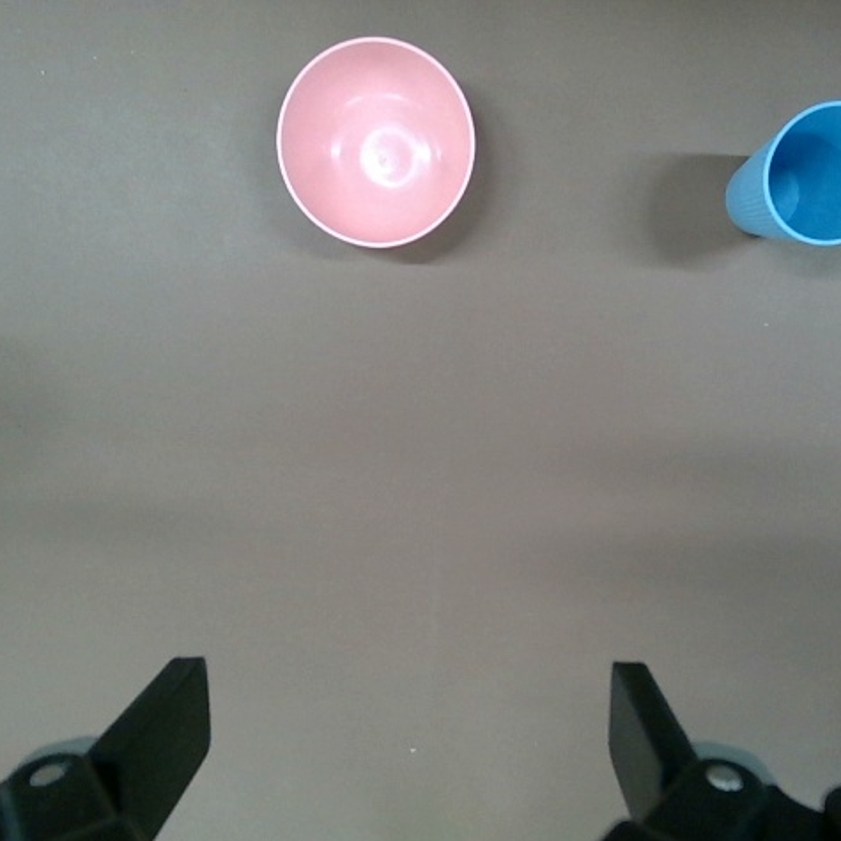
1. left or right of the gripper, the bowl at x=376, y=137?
Left
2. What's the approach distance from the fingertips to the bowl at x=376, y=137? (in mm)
366 mm
